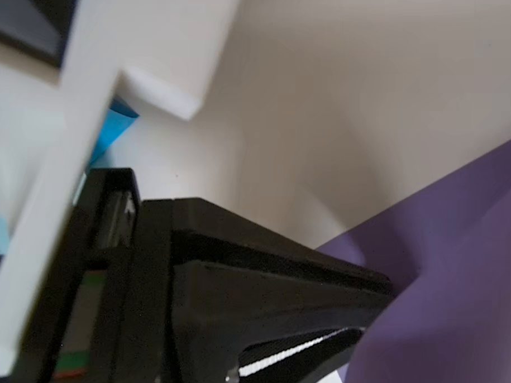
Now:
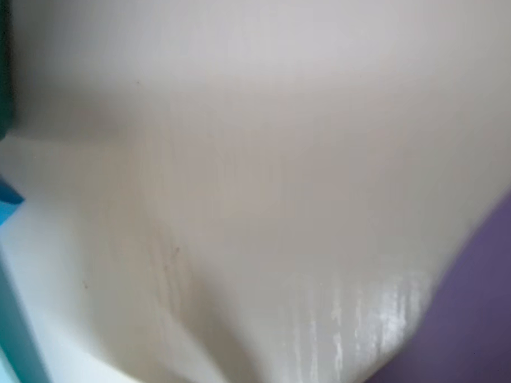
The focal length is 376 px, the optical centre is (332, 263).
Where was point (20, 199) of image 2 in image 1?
[136, 116]
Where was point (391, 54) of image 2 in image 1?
out of view
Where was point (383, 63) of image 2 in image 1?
[358, 3]
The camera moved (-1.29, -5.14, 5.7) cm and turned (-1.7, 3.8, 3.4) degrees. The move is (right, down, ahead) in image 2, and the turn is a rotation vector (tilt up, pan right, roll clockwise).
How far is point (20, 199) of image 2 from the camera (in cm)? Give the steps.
In image 1: (136, 116)
Lens distortion: small, but non-square pixels can throw off triangulation
Estimated depth ≈ 13.9 cm
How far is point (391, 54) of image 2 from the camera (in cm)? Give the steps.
In image 1: out of view, so can't triangulate
Estimated depth ≈ 6.2 cm
